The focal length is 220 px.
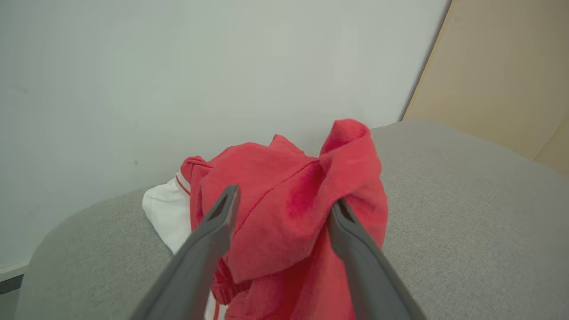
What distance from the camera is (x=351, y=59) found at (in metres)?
0.67

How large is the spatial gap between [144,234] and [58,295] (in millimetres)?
84

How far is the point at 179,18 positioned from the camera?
388 mm

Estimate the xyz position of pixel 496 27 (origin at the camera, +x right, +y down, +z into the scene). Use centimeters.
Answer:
(71.7, -50.8, 66.8)

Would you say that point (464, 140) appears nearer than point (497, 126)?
Yes

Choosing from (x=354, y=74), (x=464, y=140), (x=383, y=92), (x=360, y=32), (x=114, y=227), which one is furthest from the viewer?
(x=383, y=92)

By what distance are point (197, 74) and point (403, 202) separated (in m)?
0.47

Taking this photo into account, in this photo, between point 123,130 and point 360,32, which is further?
point 360,32

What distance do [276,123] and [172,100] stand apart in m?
0.29

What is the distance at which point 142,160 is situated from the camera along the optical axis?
19.23 inches

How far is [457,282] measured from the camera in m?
0.20

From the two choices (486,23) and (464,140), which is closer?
(464,140)

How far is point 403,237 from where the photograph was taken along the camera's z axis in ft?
0.78

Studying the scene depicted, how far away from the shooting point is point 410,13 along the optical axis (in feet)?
2.27

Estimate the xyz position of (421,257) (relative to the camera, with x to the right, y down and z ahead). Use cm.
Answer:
(14.2, 8.2, 21.8)

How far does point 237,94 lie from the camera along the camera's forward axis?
1.758ft

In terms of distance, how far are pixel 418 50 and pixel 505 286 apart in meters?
0.92

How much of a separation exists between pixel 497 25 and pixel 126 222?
114.0cm

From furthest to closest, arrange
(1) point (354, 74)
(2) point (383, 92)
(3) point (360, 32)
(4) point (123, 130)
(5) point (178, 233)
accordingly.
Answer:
(2) point (383, 92) > (1) point (354, 74) > (3) point (360, 32) > (4) point (123, 130) > (5) point (178, 233)

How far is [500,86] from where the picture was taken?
2.326ft

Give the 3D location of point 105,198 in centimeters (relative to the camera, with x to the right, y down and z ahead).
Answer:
(-40.8, 4.7, 48.0)

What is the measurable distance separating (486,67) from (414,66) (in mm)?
239

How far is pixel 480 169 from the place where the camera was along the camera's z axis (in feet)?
1.25
